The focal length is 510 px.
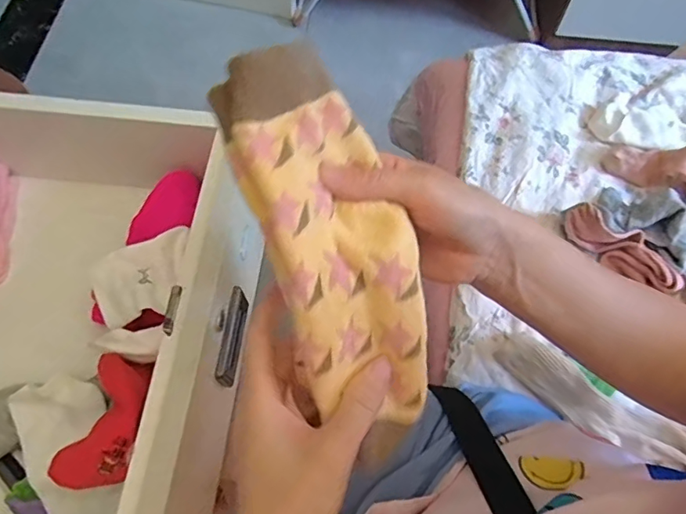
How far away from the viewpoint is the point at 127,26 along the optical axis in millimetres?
1527

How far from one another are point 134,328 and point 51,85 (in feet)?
4.768

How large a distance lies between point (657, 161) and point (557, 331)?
0.482 metres

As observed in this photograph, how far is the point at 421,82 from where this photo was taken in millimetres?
924

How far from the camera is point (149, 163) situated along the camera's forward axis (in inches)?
25.49

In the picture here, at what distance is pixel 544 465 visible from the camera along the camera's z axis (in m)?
0.419

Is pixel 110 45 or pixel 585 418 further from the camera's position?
pixel 110 45

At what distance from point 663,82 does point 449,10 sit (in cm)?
97.2

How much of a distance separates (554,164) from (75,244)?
631 mm

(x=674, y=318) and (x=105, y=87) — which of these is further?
(x=105, y=87)

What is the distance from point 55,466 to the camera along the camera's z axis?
375 millimetres

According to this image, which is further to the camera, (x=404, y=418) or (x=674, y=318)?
(x=674, y=318)

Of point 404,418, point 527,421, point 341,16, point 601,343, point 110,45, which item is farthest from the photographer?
point 341,16

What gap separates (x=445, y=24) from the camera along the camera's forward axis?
1.661m

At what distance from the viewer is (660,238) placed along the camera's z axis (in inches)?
25.34

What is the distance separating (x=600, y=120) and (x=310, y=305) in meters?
0.661

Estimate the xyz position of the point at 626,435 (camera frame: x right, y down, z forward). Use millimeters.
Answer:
(318, 200, 572)

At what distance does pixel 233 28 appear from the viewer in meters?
1.606

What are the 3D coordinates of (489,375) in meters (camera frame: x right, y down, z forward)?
(0.174, 0.141, 0.606)

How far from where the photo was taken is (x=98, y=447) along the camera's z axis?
37.9cm

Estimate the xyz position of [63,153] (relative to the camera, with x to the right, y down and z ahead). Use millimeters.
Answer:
(-339, -126, 619)

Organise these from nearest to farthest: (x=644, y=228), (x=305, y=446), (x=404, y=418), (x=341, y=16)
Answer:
(x=305, y=446) < (x=404, y=418) < (x=644, y=228) < (x=341, y=16)

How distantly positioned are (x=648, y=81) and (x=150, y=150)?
76.7 cm
